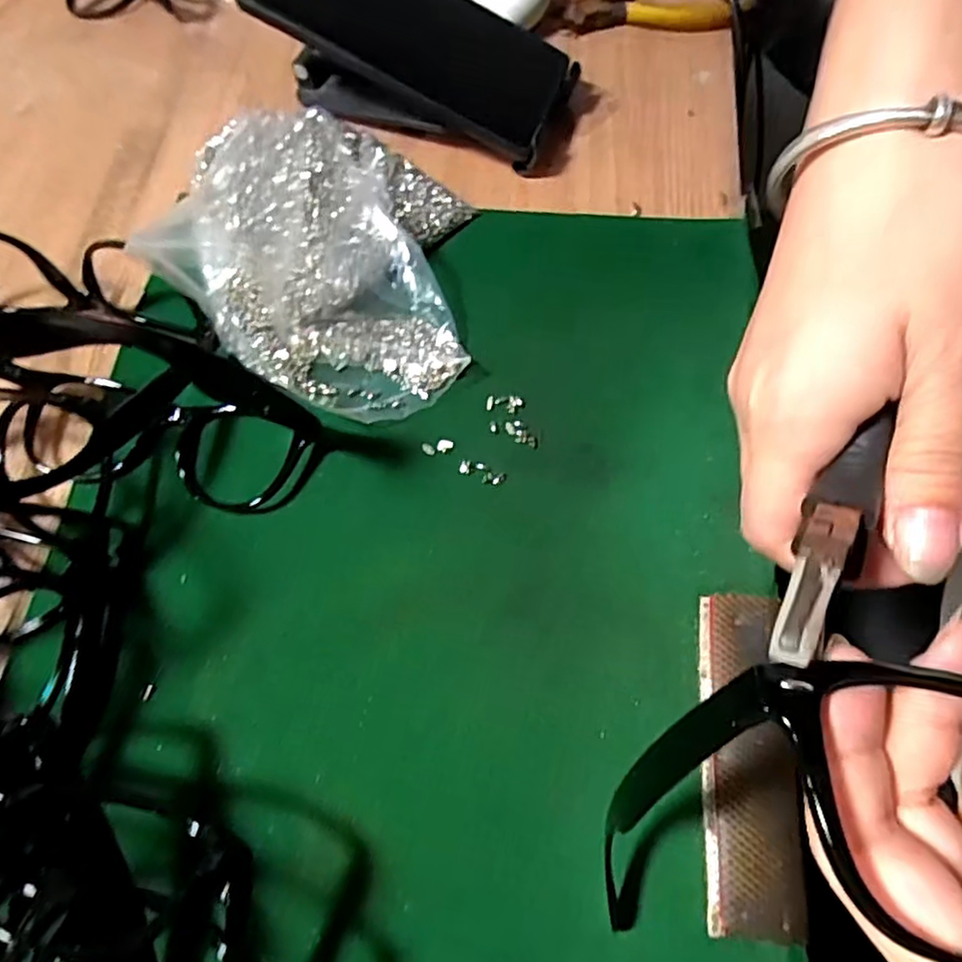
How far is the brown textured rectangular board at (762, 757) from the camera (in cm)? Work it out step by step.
Edge pixels: (743, 594), (757, 940)
Actual span ~ 13.0 cm
Span in pixels = sqrt((757 - 743)**2 + (940 - 594)**2) = 346 px
Focal length ~ 660 px
Depth = focal length * actual span / span in pixels = 660 * 13.0 / 346 = 24.8 cm
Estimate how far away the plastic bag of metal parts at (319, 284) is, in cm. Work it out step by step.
Edge pixels: (196, 155), (469, 365)
Actual span ~ 17.0 cm
Span in pixels = sqrt((469 - 196)**2 + (365 - 155)**2) = 344 px
Depth = focal length * actual span / span in pixels = 660 * 17.0 / 344 = 32.6 cm
